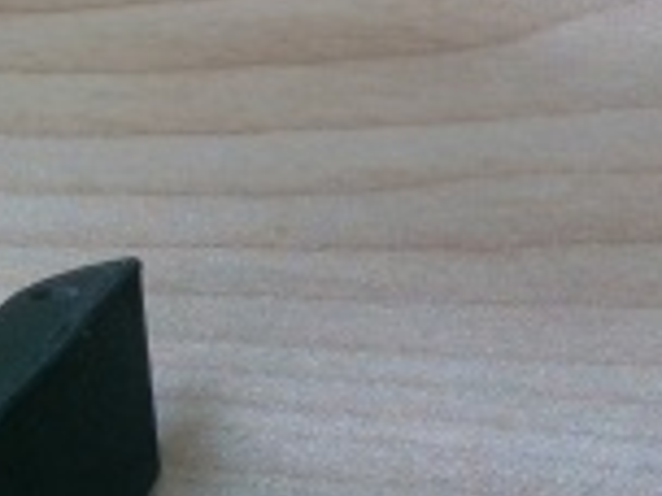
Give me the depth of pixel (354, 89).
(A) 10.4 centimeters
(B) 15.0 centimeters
(B)
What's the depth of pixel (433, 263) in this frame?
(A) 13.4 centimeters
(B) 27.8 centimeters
(A)
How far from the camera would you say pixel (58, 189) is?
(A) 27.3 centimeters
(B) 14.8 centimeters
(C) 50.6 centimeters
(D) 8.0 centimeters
(B)
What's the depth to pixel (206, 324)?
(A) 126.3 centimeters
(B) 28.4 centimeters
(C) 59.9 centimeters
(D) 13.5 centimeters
(D)
